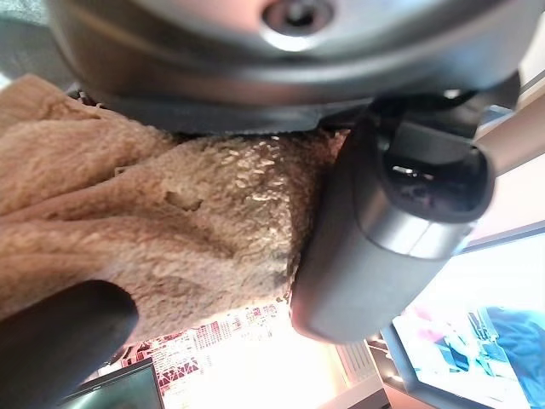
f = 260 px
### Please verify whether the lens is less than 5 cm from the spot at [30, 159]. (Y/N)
N

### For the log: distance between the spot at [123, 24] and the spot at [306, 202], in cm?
roughly 5.8 cm

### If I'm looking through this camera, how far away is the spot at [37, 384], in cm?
roughly 5.7 cm

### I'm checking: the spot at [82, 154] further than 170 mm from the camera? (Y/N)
N

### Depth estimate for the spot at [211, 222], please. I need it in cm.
roughly 7.9 cm

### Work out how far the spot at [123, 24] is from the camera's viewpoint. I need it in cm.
roughly 4.0 cm

